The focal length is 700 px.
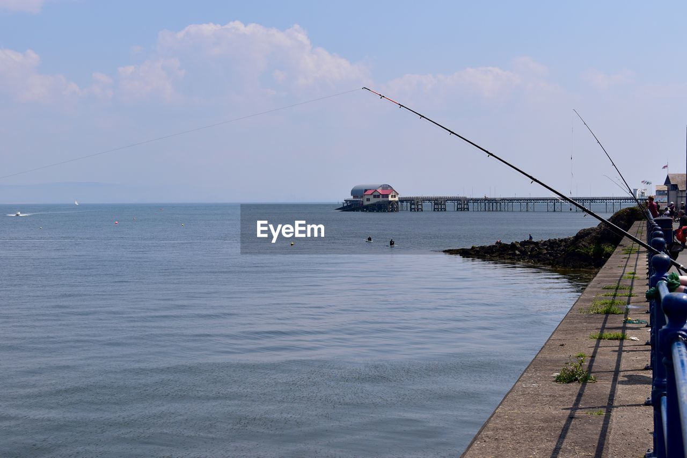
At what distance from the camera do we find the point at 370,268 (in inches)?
1767

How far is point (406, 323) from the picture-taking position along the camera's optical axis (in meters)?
22.0

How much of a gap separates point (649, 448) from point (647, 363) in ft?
11.3

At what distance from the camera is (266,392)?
13.9 meters

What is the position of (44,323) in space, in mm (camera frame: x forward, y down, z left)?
(23438, 3179, 10051)

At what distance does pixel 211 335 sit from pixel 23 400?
7.03 meters

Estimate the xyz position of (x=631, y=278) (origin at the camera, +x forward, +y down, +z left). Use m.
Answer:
(18.22, 1.31, -7.55)

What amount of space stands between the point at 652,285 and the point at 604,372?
250 centimetres

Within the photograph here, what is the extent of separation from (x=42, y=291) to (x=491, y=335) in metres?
22.7

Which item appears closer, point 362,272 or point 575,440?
point 575,440

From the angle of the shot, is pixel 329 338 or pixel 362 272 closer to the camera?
pixel 329 338

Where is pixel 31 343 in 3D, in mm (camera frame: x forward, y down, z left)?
(19750, 3257, 8850)

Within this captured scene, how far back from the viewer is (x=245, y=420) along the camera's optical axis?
12195mm

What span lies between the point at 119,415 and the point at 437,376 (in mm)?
6426

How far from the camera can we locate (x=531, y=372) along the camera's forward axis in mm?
9438

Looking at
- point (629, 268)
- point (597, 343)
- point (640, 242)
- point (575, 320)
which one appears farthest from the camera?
point (629, 268)

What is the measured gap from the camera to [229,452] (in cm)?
1065

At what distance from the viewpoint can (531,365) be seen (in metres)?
9.86

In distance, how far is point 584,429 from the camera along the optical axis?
6875 mm

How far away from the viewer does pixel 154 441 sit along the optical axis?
11.3 meters

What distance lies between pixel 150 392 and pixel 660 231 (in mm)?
10161

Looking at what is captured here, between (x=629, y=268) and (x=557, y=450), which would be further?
(x=629, y=268)

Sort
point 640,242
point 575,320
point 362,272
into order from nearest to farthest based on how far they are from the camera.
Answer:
point 640,242 < point 575,320 < point 362,272
